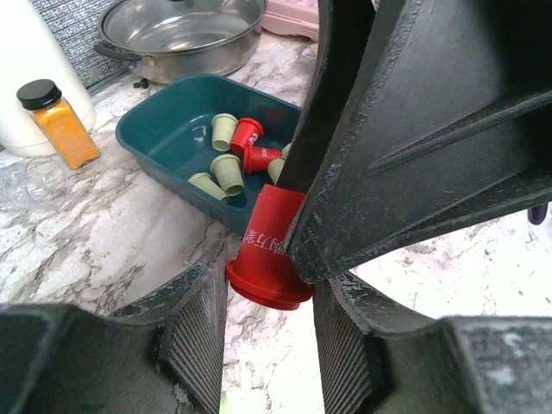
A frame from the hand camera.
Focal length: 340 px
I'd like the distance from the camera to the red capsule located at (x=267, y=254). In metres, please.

Estimated at 0.122 metres.

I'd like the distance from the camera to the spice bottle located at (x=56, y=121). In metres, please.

Estimated at 0.393 metres.

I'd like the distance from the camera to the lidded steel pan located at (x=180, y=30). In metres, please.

Estimated at 0.643 metres.

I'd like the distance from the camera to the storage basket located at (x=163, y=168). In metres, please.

Estimated at 0.349 metres.

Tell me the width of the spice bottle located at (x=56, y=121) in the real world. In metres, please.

I'd say 0.044 metres.

